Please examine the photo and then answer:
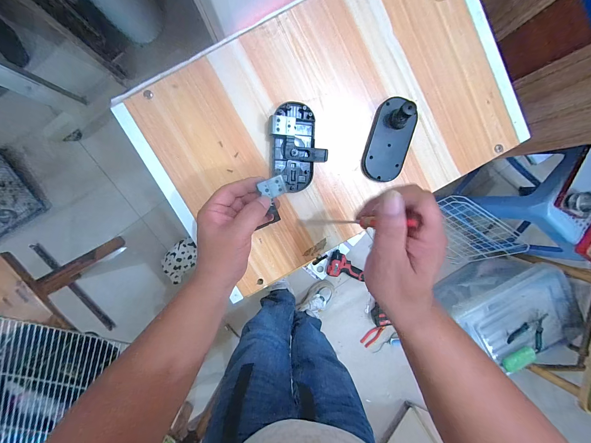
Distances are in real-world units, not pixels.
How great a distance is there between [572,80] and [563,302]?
0.843 meters

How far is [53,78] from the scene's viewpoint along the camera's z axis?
3.335 feet

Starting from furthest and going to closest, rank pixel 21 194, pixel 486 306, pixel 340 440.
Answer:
pixel 21 194, pixel 486 306, pixel 340 440

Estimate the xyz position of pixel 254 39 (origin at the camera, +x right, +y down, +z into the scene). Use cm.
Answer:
(-5.9, -26.4, 36.2)

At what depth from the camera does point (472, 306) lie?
0.946 m

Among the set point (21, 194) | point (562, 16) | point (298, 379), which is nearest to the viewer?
point (562, 16)

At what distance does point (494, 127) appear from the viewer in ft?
1.325

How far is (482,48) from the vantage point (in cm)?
38.6

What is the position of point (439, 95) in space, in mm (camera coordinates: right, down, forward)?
(225, -197, 391)

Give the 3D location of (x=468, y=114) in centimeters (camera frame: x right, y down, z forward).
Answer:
(27.6, -17.0, 39.8)

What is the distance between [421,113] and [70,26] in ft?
3.913

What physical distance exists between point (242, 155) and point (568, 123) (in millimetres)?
755

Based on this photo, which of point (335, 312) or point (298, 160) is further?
point (335, 312)

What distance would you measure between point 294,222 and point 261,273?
0.330 feet

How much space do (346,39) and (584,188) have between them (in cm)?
85.6

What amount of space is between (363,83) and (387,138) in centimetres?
9.2

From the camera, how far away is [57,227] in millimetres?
1107

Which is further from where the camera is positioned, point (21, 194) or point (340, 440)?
point (21, 194)

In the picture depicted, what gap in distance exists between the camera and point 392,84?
0.384m

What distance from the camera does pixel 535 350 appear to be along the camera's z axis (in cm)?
95.4

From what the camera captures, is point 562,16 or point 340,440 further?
point 562,16

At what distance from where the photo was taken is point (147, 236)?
3.822ft

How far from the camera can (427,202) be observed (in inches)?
8.55
